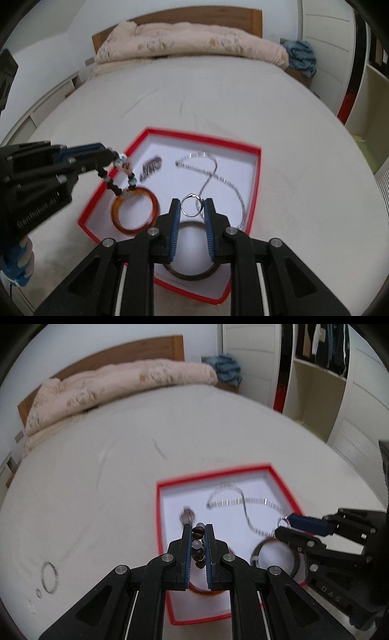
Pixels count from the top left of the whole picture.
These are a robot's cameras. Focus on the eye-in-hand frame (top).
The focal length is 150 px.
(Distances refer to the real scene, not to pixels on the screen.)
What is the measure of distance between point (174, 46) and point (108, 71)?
2.120 ft

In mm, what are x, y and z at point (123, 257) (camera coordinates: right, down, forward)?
(-38, 52, 64)

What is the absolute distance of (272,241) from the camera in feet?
0.214

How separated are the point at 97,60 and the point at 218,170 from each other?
5.028 ft

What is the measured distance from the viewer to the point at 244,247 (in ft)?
0.210

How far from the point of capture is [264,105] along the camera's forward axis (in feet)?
1.192

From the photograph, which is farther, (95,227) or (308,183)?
(308,183)

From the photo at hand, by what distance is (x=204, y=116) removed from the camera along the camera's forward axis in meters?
0.336

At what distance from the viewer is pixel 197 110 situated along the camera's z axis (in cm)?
35.8

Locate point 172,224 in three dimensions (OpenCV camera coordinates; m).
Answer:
(-0.013, 0.038, 0.089)

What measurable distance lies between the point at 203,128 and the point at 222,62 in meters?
0.690

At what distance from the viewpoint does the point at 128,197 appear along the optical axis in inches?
7.98

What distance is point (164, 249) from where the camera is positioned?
69mm

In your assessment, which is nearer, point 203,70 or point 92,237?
point 92,237

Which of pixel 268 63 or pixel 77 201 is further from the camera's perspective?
pixel 268 63

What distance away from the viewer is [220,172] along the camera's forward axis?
0.225 m

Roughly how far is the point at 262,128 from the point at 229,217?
0.218 metres
